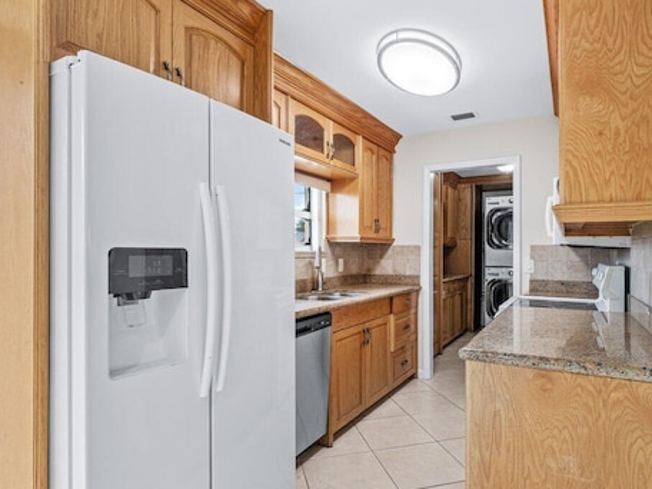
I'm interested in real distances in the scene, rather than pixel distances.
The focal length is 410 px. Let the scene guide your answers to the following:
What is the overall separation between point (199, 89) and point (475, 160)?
2.68 metres

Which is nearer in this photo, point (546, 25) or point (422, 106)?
point (546, 25)

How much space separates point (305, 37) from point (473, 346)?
188 cm

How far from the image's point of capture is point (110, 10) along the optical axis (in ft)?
4.89

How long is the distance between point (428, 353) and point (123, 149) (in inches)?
135

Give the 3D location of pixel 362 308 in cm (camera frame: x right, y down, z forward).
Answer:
(28, 47, 295)

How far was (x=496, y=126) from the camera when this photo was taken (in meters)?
3.59

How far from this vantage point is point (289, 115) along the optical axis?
271 cm

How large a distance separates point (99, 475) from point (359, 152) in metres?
2.95

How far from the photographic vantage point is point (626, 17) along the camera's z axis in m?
1.00

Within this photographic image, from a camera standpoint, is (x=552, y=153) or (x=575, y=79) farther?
(x=552, y=153)

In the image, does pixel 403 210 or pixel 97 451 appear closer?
pixel 97 451

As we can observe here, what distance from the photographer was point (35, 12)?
47.8 inches

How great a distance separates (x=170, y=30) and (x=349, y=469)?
2.34 metres

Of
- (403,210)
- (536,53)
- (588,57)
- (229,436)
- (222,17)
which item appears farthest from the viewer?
(403,210)

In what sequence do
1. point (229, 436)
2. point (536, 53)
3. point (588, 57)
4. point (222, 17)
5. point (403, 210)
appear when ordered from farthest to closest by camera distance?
point (403, 210) → point (536, 53) → point (222, 17) → point (229, 436) → point (588, 57)

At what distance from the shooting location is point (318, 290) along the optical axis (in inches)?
134

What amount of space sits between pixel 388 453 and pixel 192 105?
87.3 inches

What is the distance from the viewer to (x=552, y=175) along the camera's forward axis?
3.34 m

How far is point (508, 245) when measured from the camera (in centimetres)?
587

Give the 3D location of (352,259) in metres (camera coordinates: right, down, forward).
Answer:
(0.27, 0.15, 3.97)

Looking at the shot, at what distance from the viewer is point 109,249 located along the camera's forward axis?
1179 mm

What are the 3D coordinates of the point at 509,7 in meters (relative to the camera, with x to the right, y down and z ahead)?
(0.89, -1.14, 1.95)
